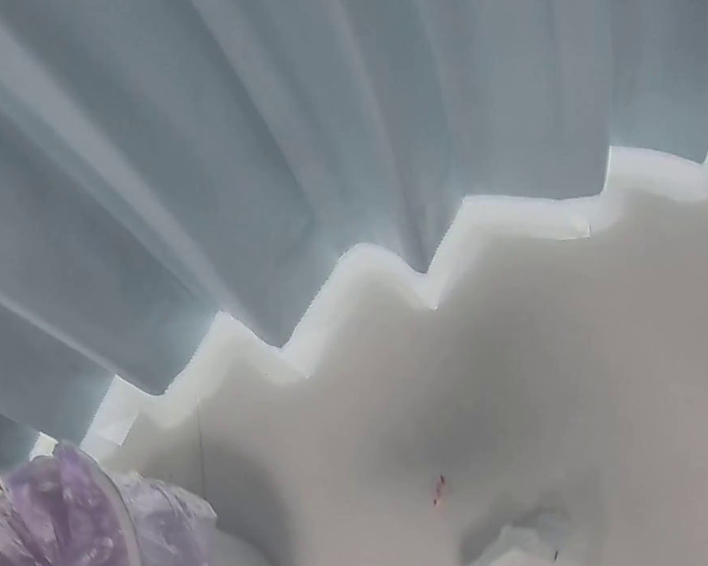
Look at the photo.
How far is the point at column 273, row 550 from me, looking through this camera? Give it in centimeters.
about 37 centimeters

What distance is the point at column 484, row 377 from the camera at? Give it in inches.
about 17 inches

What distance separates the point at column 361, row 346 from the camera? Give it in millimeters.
about 491 millimeters

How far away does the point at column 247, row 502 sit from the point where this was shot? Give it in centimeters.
about 41 centimeters

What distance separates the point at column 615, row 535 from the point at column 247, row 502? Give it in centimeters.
about 37 centimeters

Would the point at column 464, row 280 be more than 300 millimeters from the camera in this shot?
yep

